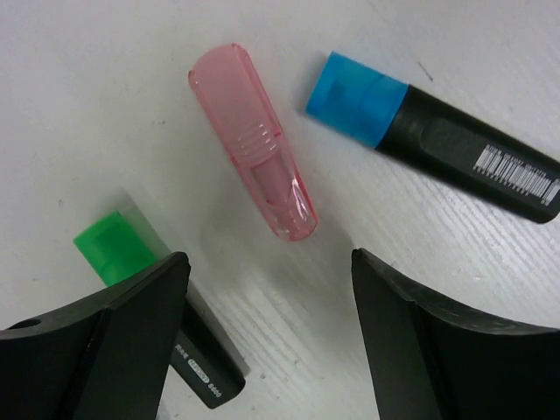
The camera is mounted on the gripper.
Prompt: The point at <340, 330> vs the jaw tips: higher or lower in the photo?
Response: Lower.

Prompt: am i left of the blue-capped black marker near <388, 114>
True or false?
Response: True.

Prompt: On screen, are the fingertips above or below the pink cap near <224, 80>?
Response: Below.

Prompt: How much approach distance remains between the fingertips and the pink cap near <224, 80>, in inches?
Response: 2.1 in.

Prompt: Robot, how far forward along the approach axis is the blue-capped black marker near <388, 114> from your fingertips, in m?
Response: 0.029 m.

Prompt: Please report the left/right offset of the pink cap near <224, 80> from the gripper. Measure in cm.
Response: Left by 1.9 cm.

